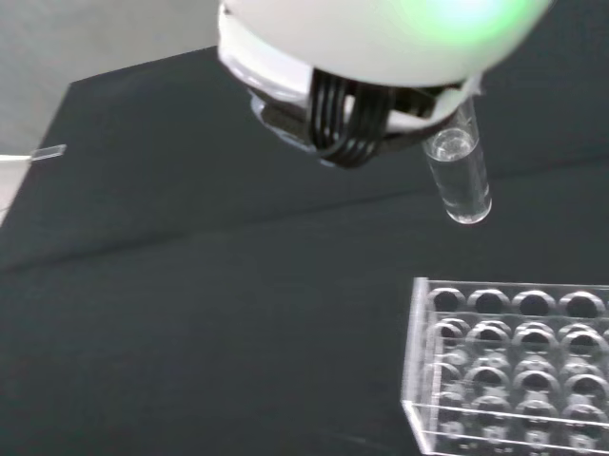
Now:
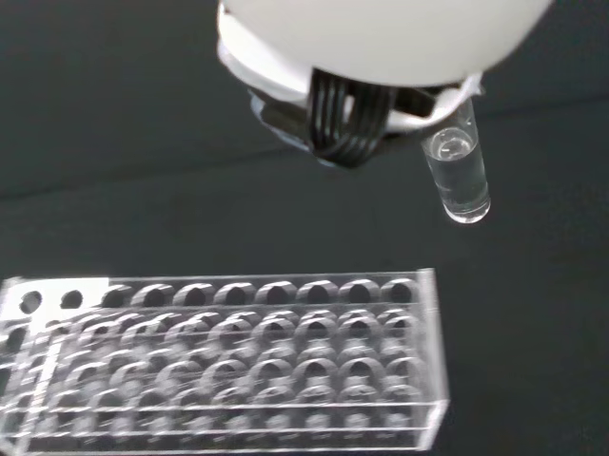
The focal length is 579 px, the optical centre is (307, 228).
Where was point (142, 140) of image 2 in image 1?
[492, 138]
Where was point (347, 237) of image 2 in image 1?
out of view
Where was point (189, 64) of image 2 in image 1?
[529, 58]
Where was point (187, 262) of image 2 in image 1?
[572, 266]
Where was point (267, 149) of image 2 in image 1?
out of view
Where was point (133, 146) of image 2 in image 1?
[484, 145]
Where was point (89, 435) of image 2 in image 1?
[503, 440]
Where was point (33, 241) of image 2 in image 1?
[401, 239]
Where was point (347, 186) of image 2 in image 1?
out of view
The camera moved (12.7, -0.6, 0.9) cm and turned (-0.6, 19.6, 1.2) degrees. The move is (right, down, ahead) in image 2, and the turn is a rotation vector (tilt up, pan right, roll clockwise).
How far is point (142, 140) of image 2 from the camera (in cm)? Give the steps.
In image 1: (492, 138)
Lens distortion: small
With the camera's turn undone = (492, 138) rotated by (0.6, -19.6, -1.2) degrees = (286, 134)
Shift in x = 286 - 142 = 144 px
Pixels from centre = 286 - 307 = -21 px
Depth = (focal length · move right - pixels from centre · move ahead) / shift = (579 · 12.7 - (-21) · 0.9) / 144 = (7353.3 - (-18.9)) / 144 = 7372.2 / 144 = 51.2 cm
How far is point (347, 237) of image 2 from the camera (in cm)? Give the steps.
In image 1: out of view, so can't triangulate
Depth by eye ≈ 44.2 cm
